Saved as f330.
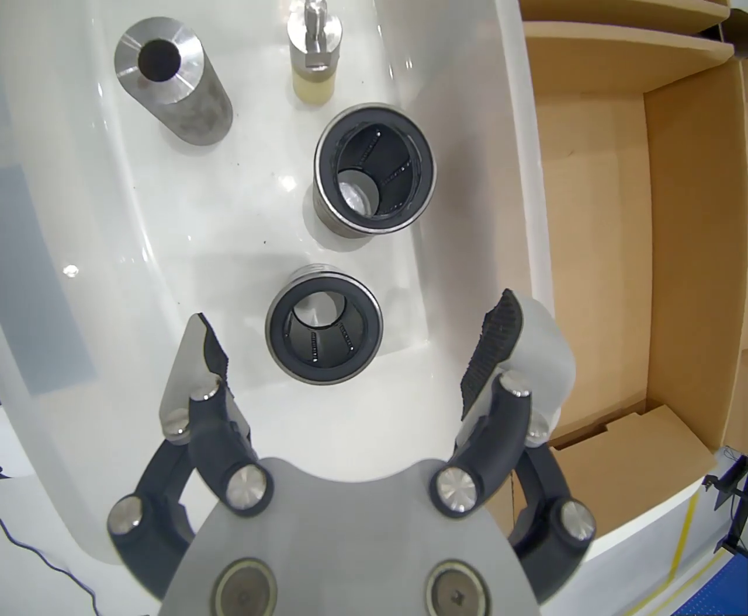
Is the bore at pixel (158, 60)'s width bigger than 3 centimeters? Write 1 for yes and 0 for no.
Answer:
0
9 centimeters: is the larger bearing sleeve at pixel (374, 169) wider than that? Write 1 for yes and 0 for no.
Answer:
0
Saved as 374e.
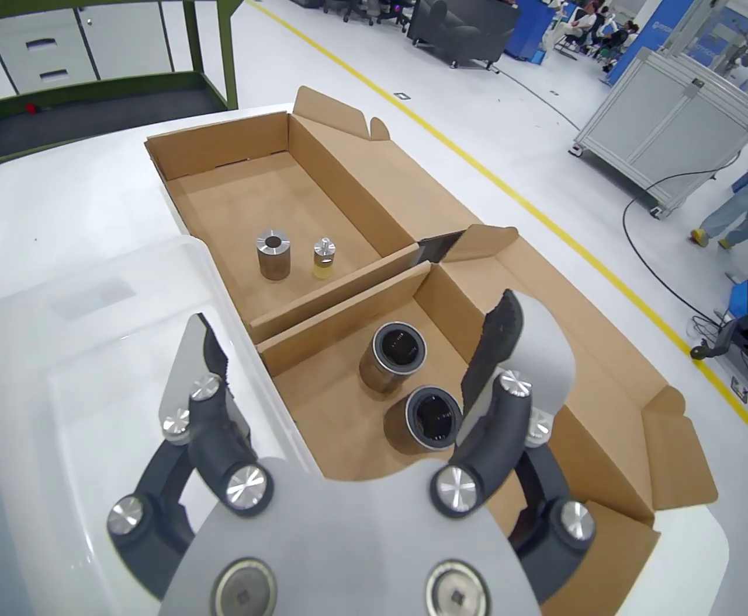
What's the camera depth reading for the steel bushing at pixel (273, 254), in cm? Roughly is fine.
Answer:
around 31 centimeters
